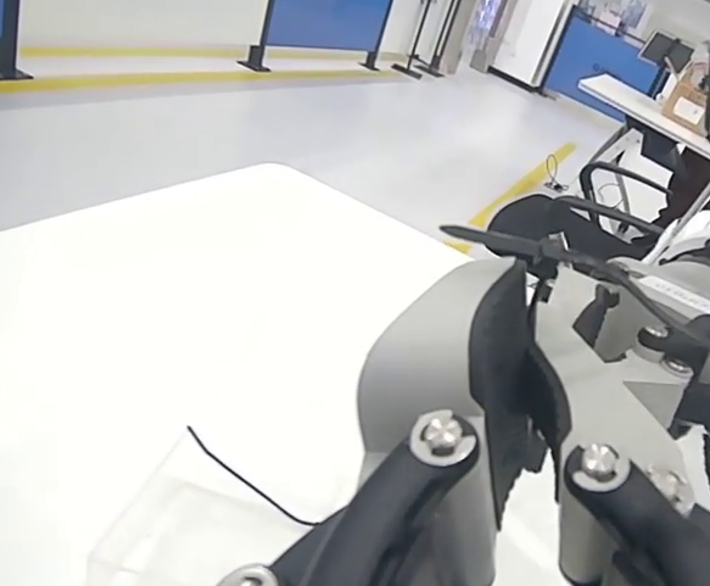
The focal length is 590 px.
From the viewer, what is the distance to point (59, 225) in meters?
0.578

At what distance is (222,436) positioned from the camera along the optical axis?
0.416 m

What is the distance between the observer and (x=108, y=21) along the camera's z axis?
2.659m

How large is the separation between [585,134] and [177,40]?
3.345 m

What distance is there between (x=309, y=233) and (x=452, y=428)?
632 mm

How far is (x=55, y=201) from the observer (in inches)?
74.44

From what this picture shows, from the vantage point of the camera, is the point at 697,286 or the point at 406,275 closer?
the point at 697,286

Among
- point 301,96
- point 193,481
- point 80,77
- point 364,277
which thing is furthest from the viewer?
point 301,96

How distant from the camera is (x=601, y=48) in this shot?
5101 millimetres

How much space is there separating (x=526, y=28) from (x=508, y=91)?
2.065 ft

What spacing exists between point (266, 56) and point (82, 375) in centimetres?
364.4

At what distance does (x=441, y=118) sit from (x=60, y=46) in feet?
7.851

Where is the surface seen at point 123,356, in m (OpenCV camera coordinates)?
(-0.159, 0.045, 0.461)

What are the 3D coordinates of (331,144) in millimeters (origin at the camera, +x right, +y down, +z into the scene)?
(-109, -744, 3058)

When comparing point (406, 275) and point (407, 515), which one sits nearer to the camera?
point (407, 515)

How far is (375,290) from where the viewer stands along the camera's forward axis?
2.084 ft

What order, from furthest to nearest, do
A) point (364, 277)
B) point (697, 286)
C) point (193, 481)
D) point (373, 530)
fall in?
1. point (364, 277)
2. point (193, 481)
3. point (697, 286)
4. point (373, 530)

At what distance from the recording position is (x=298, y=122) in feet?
10.324

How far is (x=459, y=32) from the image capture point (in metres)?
5.106

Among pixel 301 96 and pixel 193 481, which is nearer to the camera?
pixel 193 481

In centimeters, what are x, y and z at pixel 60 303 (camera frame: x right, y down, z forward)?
(-21.3, 0.9, 49.2)

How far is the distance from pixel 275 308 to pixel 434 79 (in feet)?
16.232

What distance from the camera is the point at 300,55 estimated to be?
13.273 feet
